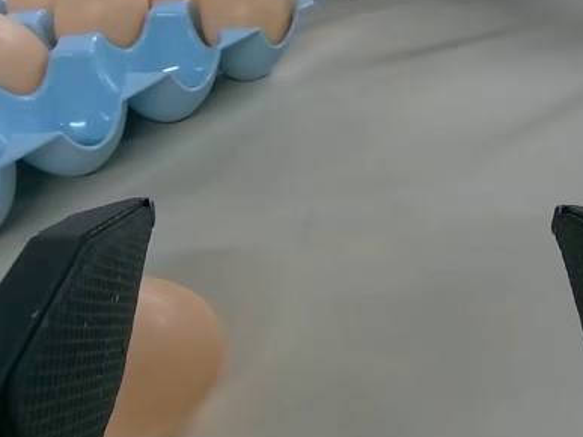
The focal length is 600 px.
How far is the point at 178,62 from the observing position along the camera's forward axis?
26.2 centimetres

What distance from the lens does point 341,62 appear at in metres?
0.305

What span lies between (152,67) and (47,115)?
0.050 metres

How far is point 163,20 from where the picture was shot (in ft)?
0.848

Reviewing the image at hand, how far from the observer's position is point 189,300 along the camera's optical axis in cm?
15.7

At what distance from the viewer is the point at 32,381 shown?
6.3cm

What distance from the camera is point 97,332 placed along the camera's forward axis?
78mm

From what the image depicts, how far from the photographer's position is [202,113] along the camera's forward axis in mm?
289

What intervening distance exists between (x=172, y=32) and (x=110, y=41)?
1.13 inches

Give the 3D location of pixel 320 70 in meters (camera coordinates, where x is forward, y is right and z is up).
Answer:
(0.302, 0.015, 0.077)

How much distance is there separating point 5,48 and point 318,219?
14.4 cm

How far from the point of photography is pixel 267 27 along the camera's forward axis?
0.279 meters

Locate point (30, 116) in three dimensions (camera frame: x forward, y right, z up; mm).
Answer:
(229, -100, 39)

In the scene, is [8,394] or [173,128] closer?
[8,394]

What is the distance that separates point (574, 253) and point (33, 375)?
0.082m

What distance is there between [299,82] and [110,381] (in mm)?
233

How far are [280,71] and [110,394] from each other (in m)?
0.243

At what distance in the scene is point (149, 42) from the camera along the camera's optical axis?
0.259 m

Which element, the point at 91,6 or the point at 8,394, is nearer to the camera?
the point at 8,394

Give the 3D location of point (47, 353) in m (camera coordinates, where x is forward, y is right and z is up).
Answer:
(0.066, -0.026, -0.014)
